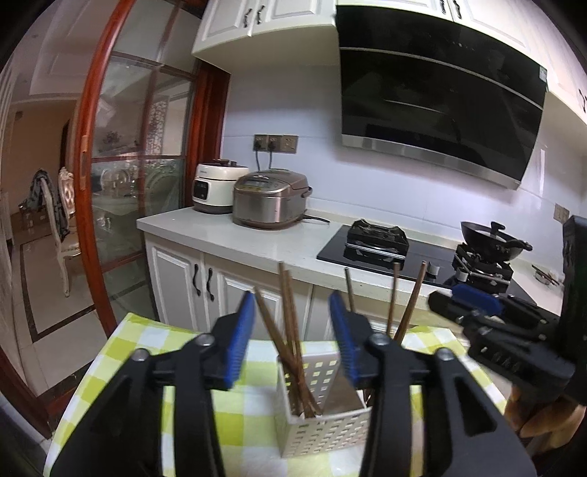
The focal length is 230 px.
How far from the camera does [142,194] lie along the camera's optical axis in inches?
37.90

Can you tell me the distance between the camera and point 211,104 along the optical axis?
1139mm

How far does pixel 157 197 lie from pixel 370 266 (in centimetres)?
112.3

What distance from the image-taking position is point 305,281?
0.604 meters

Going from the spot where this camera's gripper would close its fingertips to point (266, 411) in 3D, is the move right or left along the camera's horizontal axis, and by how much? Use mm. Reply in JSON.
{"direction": "left", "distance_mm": 39}

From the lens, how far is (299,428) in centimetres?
15.2

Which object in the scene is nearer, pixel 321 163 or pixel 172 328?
pixel 172 328

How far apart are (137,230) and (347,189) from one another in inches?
43.30

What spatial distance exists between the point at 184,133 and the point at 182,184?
0.315 meters

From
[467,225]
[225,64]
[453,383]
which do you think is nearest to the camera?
[453,383]

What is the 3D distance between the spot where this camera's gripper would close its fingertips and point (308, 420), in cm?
11.7

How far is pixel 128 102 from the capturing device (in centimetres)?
69.8

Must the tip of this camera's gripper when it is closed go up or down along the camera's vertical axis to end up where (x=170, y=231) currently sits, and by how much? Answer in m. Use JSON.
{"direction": "up", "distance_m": 0.072}

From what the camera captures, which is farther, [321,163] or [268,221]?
[321,163]

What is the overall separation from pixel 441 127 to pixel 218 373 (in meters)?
1.002

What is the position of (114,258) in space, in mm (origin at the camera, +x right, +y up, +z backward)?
(-876, -83, -858)

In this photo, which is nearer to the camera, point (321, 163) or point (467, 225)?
point (467, 225)

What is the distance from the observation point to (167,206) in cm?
117.4

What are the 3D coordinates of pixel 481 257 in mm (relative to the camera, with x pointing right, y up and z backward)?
(668, -57, -591)

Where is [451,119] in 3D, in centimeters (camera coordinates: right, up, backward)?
(62.2, 48.0, -62.6)

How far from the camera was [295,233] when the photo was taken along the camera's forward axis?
0.842 meters

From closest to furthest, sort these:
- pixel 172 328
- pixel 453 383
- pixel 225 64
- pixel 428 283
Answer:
pixel 453 383 < pixel 172 328 < pixel 428 283 < pixel 225 64

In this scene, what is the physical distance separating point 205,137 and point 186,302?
96.1cm

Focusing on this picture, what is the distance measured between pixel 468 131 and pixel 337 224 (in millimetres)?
744

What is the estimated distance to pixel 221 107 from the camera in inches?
45.01

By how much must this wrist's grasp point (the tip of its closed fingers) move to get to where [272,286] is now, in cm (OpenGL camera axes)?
(-6.0, -9.7, -52.1)

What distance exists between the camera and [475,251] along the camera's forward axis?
61.9 cm
